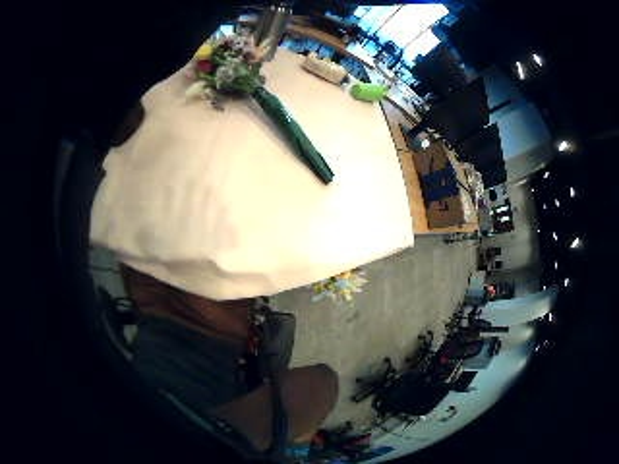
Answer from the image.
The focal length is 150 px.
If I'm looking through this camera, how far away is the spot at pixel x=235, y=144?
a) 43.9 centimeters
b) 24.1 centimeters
b)
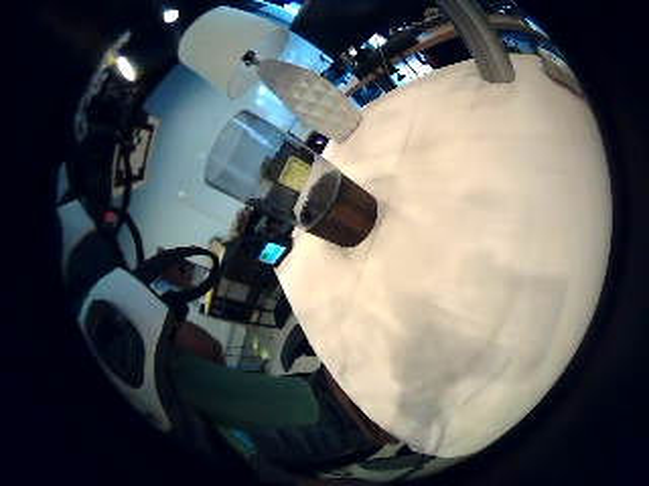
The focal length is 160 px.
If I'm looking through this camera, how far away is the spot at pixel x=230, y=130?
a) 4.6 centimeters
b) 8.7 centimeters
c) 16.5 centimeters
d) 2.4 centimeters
c)
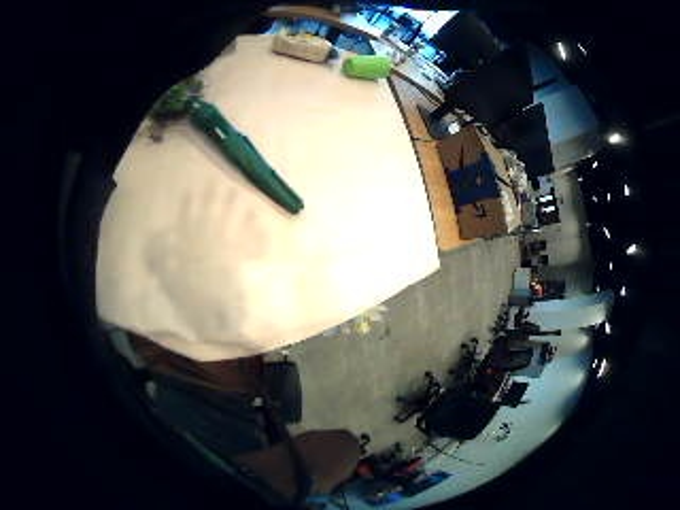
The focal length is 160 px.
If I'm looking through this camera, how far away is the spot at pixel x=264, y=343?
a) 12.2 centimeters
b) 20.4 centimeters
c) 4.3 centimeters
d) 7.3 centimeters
b)
